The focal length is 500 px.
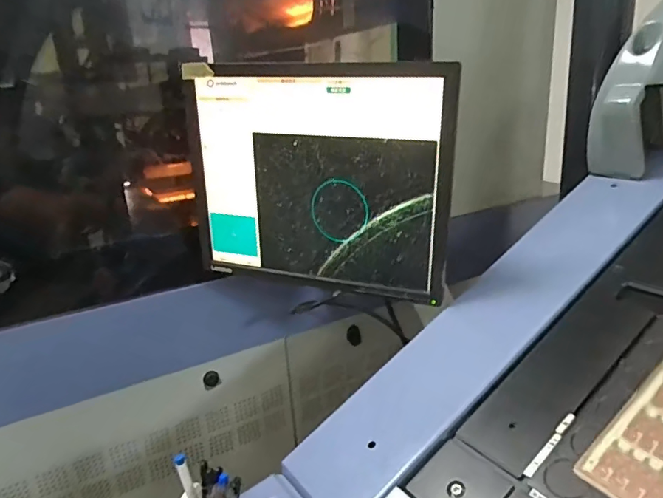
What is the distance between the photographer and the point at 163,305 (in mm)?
879

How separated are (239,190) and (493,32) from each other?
76.6 cm

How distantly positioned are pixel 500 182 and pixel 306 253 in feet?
2.422

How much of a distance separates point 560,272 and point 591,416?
0.214 meters

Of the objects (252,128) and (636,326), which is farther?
(252,128)

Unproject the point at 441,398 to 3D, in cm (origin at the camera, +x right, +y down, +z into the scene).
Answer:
(12.0, 16.3, 54.7)

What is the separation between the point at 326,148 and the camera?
661 mm

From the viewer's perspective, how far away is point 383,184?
0.652 meters

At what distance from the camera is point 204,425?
1008 millimetres

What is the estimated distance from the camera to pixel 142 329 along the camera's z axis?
0.871 metres

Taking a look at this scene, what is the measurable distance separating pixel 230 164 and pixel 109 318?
0.330 metres

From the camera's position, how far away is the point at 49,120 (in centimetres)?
175.7

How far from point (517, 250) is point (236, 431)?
69.5 centimetres

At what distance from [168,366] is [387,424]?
0.528 metres

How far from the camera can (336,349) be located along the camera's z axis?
1137 mm

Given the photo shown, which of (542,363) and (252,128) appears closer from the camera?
(542,363)

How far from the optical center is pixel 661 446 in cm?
42.2

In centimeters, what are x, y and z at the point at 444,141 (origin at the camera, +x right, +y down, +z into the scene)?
(13.6, -12.9, 60.2)

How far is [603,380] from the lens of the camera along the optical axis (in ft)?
1.621

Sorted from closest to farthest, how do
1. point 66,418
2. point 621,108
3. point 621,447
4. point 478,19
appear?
1. point 621,447
2. point 621,108
3. point 66,418
4. point 478,19

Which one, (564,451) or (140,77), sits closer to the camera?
(564,451)

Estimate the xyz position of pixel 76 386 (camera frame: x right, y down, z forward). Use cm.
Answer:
(-42.3, 22.7, 83.0)

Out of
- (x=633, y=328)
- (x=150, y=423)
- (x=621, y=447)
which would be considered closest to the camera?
(x=621, y=447)
